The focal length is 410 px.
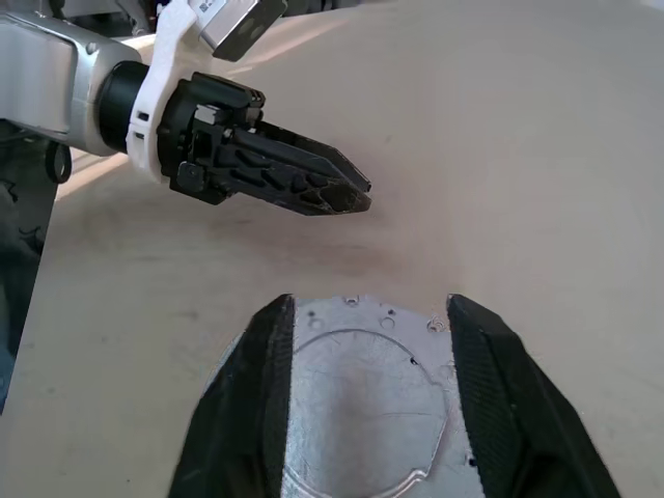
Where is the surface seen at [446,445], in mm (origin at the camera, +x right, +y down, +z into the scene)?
(31, 51, 105)

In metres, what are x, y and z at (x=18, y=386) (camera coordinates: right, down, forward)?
(-0.149, 0.067, 0.195)

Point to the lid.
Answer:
(357,388)

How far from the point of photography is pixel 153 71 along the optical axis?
0.566 ft

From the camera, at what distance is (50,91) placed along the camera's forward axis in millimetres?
178

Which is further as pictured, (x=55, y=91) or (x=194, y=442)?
(x=55, y=91)

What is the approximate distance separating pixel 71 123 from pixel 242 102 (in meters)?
0.08

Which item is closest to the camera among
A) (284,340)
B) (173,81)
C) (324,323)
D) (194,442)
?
(194,442)

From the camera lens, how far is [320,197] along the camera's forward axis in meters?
0.18

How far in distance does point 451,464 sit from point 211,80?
0.17m

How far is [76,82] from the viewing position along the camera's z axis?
176mm

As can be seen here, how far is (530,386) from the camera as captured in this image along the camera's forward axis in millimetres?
69

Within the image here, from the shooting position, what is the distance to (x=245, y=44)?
19.7 cm

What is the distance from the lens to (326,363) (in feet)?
0.40

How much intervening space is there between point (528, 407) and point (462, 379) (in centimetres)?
2.2

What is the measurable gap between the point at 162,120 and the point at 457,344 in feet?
0.50

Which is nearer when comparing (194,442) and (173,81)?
(194,442)

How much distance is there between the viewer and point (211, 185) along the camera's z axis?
7.46 inches
